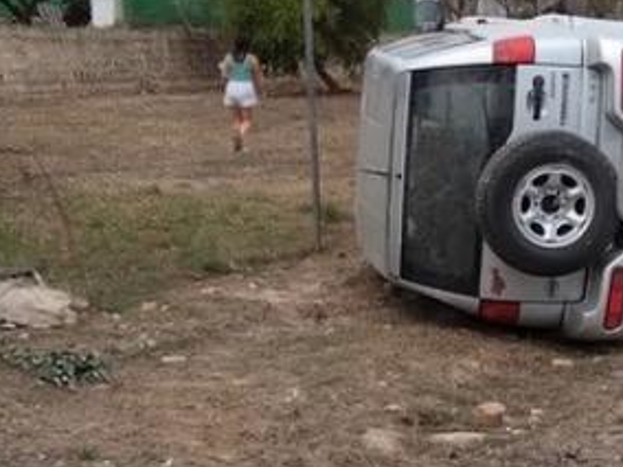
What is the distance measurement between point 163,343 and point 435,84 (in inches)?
80.2

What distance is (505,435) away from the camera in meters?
6.60

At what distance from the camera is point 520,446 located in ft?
20.9

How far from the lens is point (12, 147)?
18770 mm

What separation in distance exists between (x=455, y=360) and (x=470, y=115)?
1.33 metres

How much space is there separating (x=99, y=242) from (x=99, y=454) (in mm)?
5457

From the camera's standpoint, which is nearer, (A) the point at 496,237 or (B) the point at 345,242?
(A) the point at 496,237

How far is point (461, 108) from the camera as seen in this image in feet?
26.5

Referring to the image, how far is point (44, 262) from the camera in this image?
10.2 metres

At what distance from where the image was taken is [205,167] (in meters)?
18.2

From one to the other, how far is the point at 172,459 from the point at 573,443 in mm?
1722

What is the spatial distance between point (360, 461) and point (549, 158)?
242 centimetres

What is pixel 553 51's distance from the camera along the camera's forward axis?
26.1 ft

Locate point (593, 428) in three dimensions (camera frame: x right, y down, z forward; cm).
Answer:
(126, 87, 661)

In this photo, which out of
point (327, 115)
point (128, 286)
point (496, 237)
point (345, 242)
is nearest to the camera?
point (496, 237)

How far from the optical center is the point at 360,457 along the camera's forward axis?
6.05 meters

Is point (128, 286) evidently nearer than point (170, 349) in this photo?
No

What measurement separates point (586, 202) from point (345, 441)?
7.47 feet

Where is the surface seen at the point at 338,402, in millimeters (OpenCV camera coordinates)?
(130, 779, 6930)

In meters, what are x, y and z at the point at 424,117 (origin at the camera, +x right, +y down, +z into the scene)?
(0.62, -0.64, 8.16)

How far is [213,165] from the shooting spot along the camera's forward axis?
18.5 meters

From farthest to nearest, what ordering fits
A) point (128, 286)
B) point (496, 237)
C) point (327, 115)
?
1. point (327, 115)
2. point (128, 286)
3. point (496, 237)
